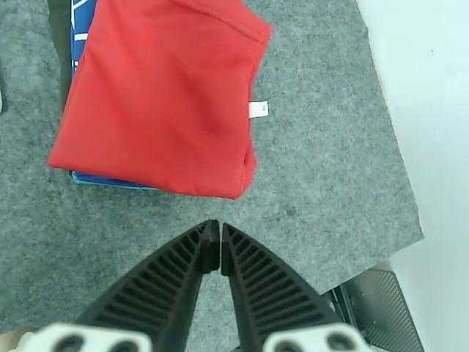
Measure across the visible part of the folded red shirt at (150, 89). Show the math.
Physical span ≈ 13.5 cm
Edge pixels: (72, 81), (249, 101)
Span in pixels = √((249 − 72)² + (101 − 81)²) = 178 px
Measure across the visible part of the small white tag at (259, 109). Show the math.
Physical span ≈ 1.6 cm
Edge pixels: (249, 110), (268, 109)
Span in pixels = √((268 − 249)² + (110 − 109)²) = 19 px
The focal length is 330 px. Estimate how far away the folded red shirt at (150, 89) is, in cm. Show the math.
Depth = focal length × physical span ÷ span in pixels = 330 × 13.5 ÷ 178 = 25.0 cm
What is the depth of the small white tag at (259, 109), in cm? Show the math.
Depth = focal length × physical span ÷ span in pixels = 330 × 1.6 ÷ 19 = 27.8 cm
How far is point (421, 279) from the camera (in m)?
0.787
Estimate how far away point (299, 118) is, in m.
0.396
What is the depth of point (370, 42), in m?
0.469
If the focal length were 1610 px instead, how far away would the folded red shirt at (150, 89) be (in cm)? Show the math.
Depth = focal length × physical span ÷ span in pixels = 1610 × 13.5 ÷ 178 = 122.1 cm
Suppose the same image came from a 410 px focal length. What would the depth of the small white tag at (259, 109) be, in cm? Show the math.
Depth = focal length × physical span ÷ span in pixels = 410 × 1.6 ÷ 19 = 34.5 cm
